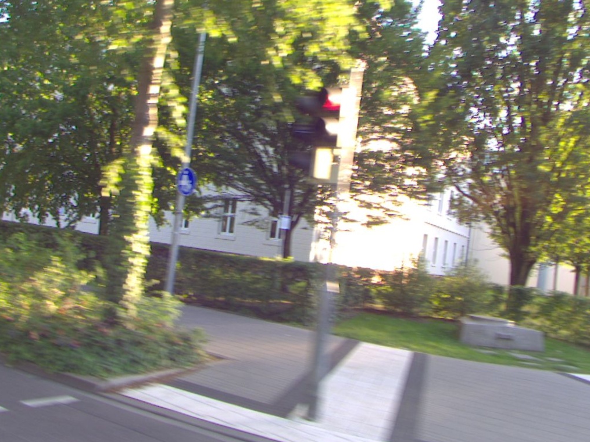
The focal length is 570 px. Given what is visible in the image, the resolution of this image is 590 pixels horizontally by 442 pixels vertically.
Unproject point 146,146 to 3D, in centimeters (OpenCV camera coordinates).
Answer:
(-178, -86, 677)

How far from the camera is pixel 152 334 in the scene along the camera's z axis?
6672mm

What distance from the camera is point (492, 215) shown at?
19.4 meters

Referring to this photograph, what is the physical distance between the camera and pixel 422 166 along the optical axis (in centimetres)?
1660

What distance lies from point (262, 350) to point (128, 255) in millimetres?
2902

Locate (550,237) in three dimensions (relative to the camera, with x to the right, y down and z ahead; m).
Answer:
(8.08, 0.53, 19.02)

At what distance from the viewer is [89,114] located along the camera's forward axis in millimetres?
17677

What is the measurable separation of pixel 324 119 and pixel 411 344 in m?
6.82

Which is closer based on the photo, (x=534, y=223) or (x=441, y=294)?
(x=441, y=294)

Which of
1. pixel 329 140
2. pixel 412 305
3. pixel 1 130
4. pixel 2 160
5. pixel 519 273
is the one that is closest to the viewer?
pixel 329 140

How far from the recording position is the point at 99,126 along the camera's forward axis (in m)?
19.9

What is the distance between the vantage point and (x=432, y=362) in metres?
9.73

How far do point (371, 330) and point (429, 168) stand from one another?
5540 mm

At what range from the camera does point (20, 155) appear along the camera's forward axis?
57.1ft

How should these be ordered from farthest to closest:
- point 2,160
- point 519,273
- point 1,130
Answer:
point 519,273
point 2,160
point 1,130

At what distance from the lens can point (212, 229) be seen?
30.2 m

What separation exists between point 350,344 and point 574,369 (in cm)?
439

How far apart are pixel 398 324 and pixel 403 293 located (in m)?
1.78

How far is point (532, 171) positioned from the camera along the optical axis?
53.9ft

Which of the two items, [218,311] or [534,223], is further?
[534,223]

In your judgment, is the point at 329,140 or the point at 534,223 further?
the point at 534,223

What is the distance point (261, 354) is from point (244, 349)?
0.27m

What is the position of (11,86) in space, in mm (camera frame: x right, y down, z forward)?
(-8764, -4009, 17285)
